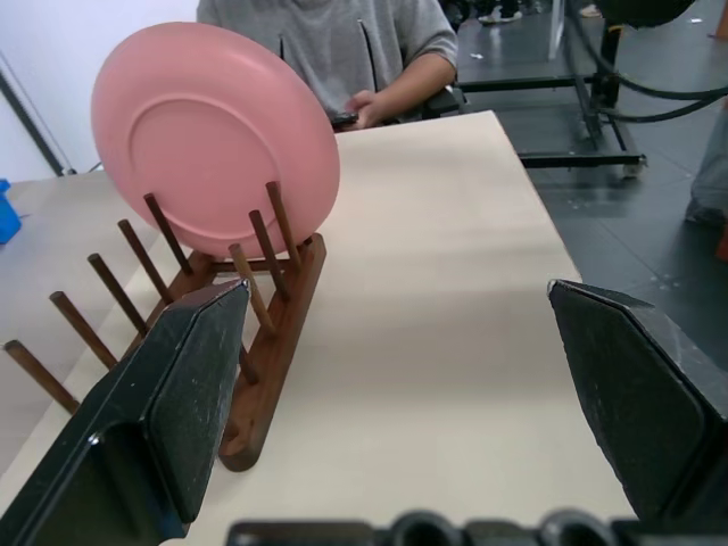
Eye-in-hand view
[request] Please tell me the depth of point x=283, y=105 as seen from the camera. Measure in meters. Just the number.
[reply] 0.314
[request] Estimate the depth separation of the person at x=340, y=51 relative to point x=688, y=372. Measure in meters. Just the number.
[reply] 0.879
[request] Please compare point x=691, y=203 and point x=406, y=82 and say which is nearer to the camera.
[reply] point x=406, y=82
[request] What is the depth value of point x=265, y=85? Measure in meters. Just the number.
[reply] 0.306
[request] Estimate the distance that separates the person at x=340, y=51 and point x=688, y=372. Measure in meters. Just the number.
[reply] 1.009
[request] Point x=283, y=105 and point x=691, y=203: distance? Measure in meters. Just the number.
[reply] 1.485
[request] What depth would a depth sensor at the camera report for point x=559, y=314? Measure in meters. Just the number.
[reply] 0.101
